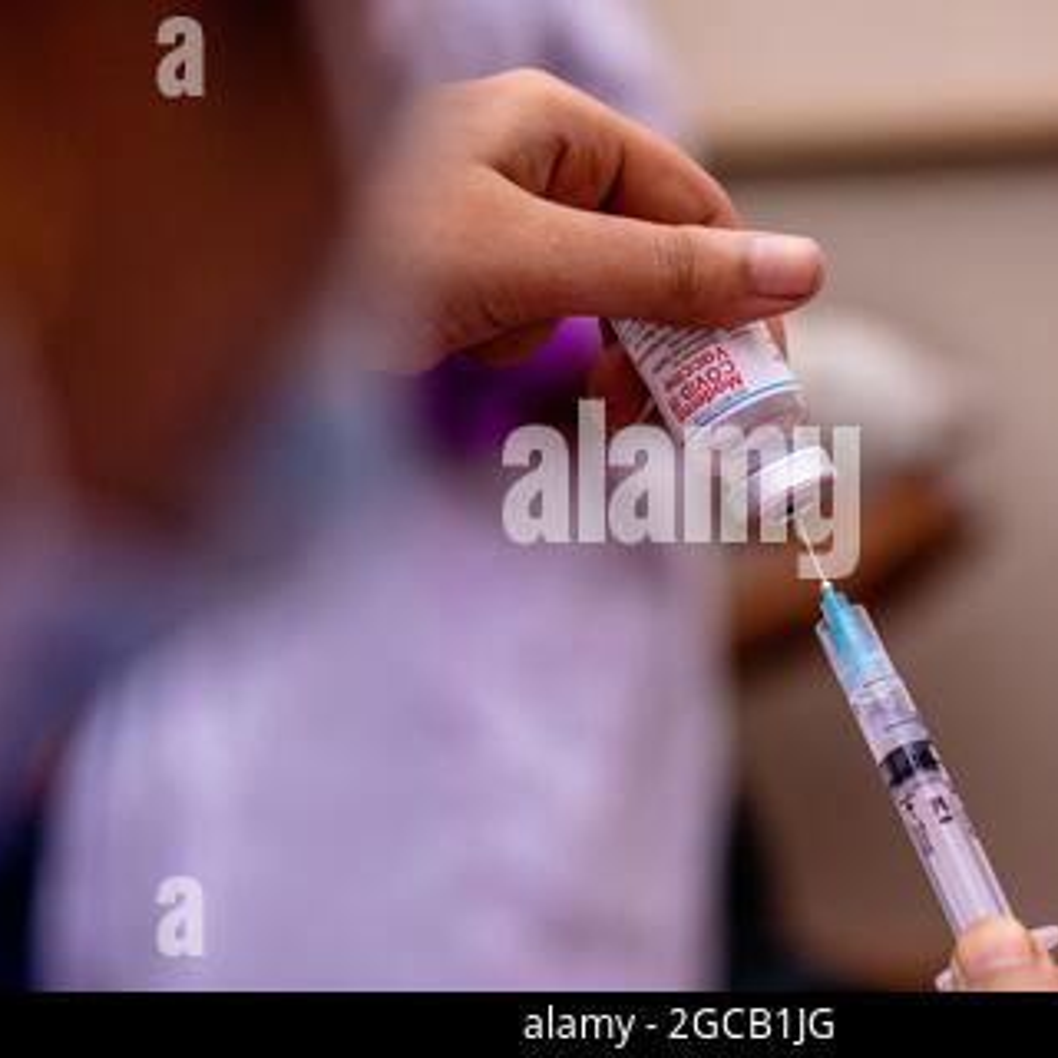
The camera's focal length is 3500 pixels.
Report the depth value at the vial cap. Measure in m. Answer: roughly 0.642 m
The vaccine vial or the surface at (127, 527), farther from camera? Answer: the vaccine vial
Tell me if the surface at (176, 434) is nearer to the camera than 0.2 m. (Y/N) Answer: N
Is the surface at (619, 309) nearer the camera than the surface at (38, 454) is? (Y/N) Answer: N
